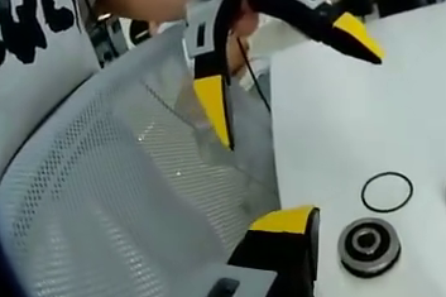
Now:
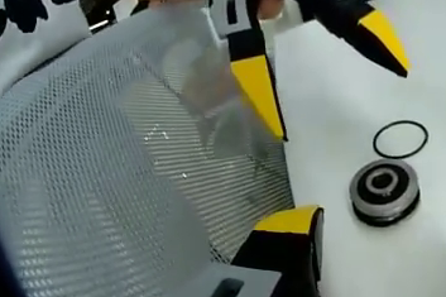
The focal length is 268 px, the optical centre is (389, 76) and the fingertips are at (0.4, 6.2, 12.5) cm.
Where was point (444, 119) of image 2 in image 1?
[429, 173]
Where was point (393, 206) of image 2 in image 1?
[376, 263]
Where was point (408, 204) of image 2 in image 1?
[390, 260]
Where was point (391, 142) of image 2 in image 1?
[377, 194]
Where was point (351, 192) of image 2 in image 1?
[340, 247]
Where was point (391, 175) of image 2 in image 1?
[374, 235]
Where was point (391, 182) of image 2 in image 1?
[374, 242]
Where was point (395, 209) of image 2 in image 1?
[378, 265]
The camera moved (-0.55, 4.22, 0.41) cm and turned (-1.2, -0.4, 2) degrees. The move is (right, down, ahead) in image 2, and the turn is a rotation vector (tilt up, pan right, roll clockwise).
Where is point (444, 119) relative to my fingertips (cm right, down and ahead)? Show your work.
Same point in image 1: (429, 173)
Lens distortion: too large to triangulate
Depth by eye ≈ 21.6 cm
Right of the camera ≈ 4.5 cm
Down from the camera ≈ 3.6 cm
Offset = (right, down, depth) - fingertips = (4.5, 3.6, 21.6) - (0.4, 6.2, 12.5) = (4.1, -2.6, 9.1) cm
Between the fingers? no
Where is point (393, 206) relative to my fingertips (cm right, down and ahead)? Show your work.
Same point in image 1: (376, 263)
Lens distortion: too large to triangulate
Depth by eye ≈ 13.4 cm
Right of the camera ≈ 0.2 cm
Down from the camera ≈ 7.1 cm
Offset = (right, down, depth) - fingertips = (0.2, 7.1, 13.4) - (0.4, 6.2, 12.5) = (-0.2, 0.9, 0.9) cm
Between the fingers? maybe
